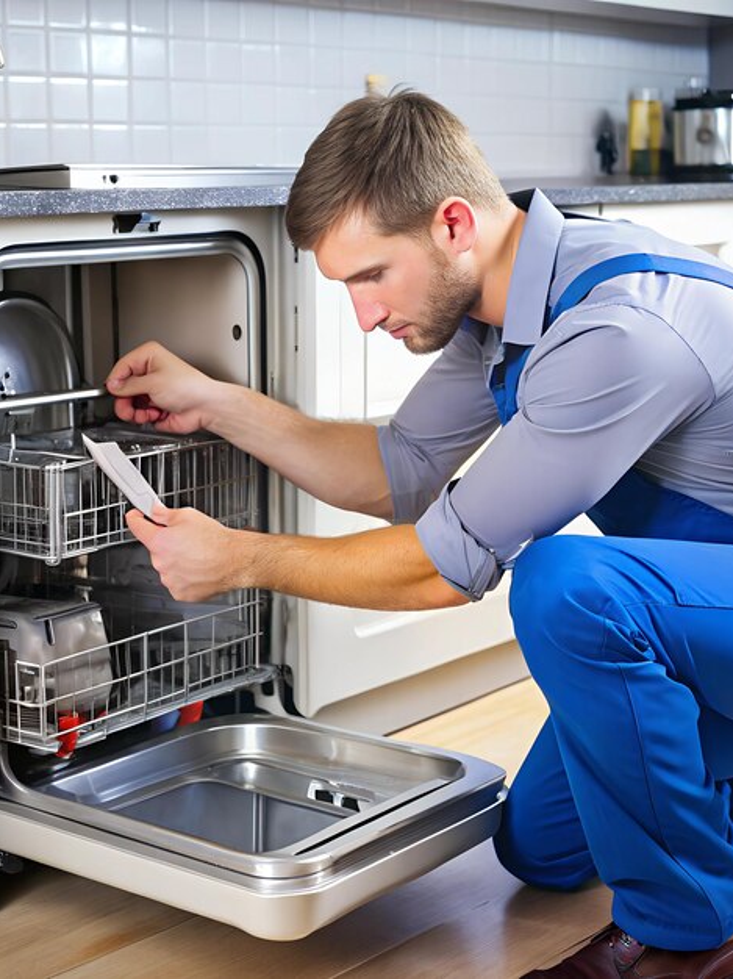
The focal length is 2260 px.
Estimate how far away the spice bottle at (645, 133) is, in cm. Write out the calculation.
Endpoints: (645, 88), (645, 178)
Physical size ≈ 18.5 cm
Apparent size = 178 - 88 = 90 px
Depth = focal length * physical size / apparent size = 2260 * 18.5 / 90 = 464.6 cm
